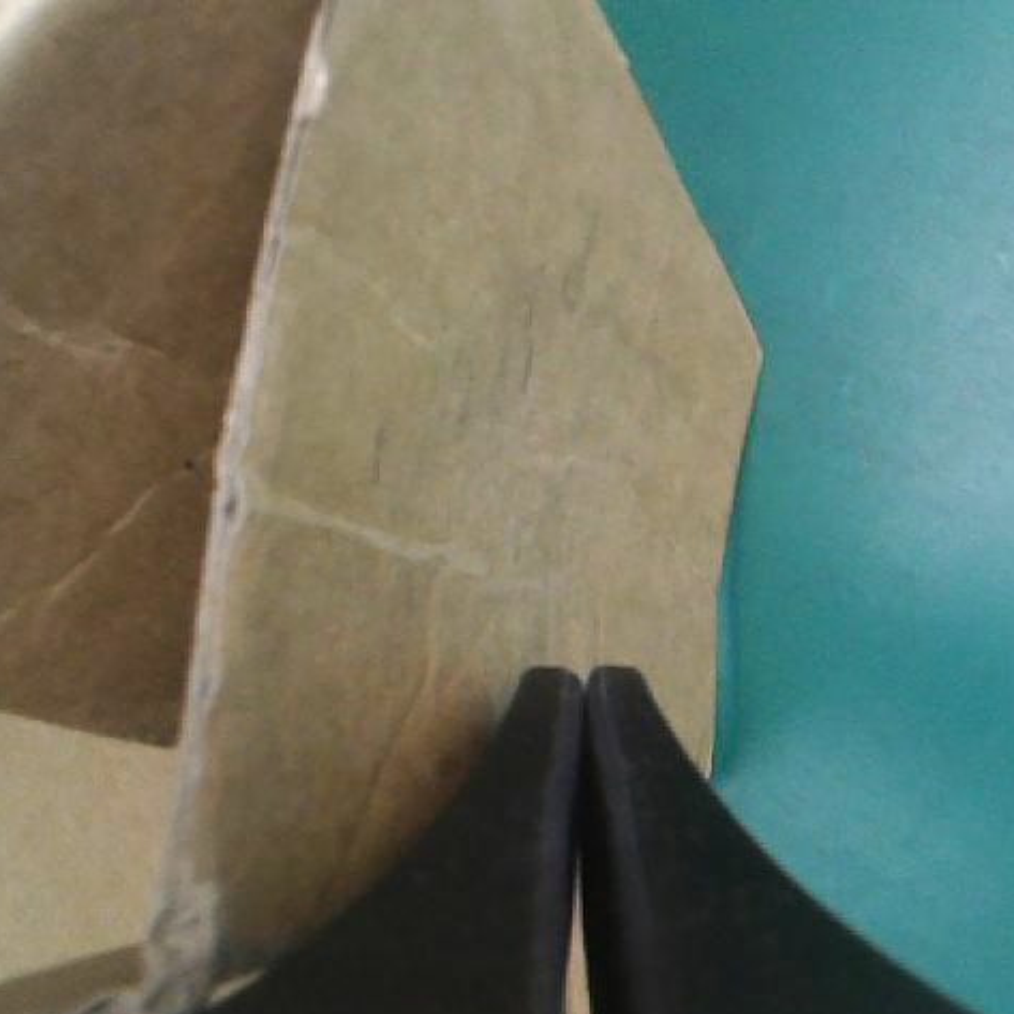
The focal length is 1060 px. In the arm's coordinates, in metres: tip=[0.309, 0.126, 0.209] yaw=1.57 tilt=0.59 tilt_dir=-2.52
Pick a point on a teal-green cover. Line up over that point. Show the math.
Teal-green cover: at (980, 209)
Going straight down, the gripper lands at: (779, 667)
Error right in the image ≈ 0.044 m
Error up in the image ≈ 0.103 m
Image right, in the arm's axes = (cos(yaw), sin(yaw)) = (cos(1.57), sin(1.57)) = (0.001, 1.000)
Image up, in the arm's axes = (-sin(yaw), cos(yaw)) = (-1.000, 0.001)
Move = error right * image right + error up * image up = 0.044 * (0.001, 1.000) + 0.103 * (-1.000, 0.001) = (-0.103, 0.044) m
Target = tip + move = (0.309, 0.126) + (-0.103, 0.044) = (0.206, 0.170) m
Distance to move = sqrt((-0.103)^2 + 0.044^2) = 0.112 m
Lined up to begin with (within 0.02 m)? 0.112 >= 0.02, so no
